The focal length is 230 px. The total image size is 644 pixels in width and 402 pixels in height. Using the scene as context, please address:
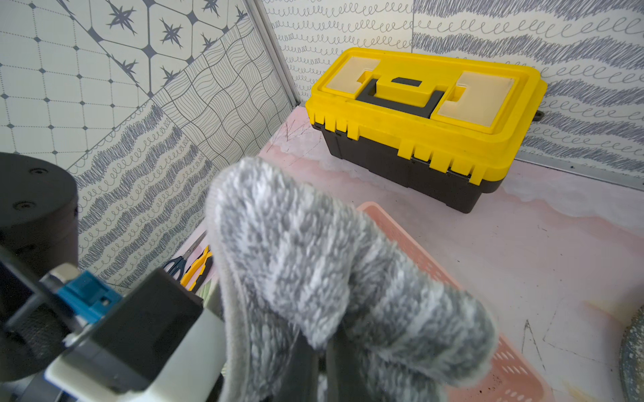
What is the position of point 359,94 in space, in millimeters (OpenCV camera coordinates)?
(71, -168, 398)

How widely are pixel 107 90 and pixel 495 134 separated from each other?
0.638 metres

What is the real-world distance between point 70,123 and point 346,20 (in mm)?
546

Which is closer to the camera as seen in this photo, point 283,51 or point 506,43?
point 506,43

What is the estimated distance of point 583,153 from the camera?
40.1cm

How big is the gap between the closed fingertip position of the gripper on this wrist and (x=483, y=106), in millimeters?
350

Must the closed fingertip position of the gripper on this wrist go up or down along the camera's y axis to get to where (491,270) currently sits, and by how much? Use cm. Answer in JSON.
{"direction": "down", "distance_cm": 6.1}

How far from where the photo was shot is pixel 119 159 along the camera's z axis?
46.2 cm

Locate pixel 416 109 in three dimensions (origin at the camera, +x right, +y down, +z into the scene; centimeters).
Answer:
(14.7, -12.3, 34.1)

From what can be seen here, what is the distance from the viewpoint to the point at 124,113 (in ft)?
1.456

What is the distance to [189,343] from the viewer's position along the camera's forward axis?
3.30 inches

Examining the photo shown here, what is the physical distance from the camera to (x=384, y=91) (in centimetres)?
39.3

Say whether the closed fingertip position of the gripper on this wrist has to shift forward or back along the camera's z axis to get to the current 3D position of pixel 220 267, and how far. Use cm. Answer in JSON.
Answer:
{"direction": "back", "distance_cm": 1.8}

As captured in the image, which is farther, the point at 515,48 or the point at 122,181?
the point at 122,181

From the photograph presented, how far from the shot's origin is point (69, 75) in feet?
1.227

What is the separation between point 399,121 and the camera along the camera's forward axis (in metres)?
0.341

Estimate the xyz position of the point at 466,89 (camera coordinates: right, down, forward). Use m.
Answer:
(0.216, -0.145, 0.330)

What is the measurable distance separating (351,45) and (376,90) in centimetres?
17.6

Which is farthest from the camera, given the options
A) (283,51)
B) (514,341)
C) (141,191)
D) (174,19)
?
(283,51)

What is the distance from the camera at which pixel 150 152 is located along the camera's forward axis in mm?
502

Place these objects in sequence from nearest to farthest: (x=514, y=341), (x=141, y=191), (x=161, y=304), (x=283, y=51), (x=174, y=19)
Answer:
(x=161, y=304), (x=514, y=341), (x=174, y=19), (x=141, y=191), (x=283, y=51)

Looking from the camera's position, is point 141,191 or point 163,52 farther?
point 141,191

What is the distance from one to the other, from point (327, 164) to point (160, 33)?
1.399 ft

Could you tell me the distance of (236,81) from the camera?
0.608m

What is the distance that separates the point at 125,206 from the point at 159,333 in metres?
0.561

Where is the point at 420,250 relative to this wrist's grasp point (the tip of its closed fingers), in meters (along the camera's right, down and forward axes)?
(0.147, 0.023, 0.233)

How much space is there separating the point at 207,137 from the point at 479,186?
603 mm
